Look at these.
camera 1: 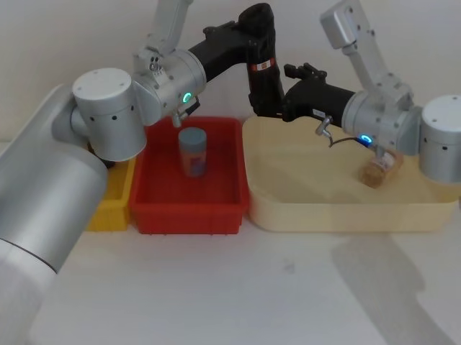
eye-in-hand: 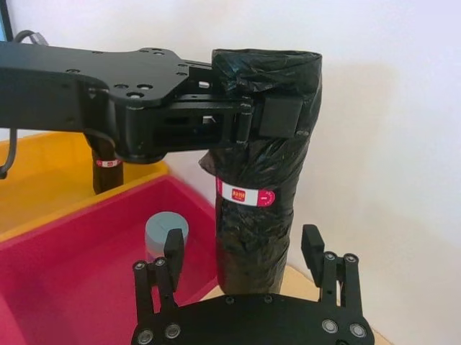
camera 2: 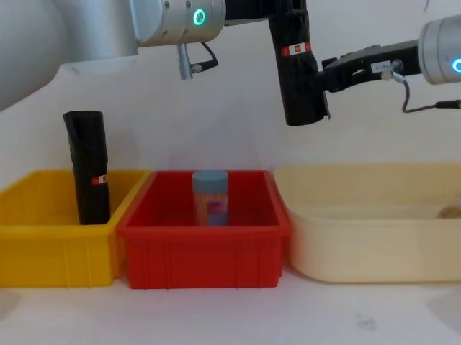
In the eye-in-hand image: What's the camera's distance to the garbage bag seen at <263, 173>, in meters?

0.139 meters

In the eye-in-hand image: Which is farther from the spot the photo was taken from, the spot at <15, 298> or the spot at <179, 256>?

The spot at <15, 298>

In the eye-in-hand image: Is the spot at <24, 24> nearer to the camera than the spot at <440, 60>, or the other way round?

The spot at <440, 60>

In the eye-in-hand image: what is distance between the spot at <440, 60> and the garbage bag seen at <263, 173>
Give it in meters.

0.148 meters

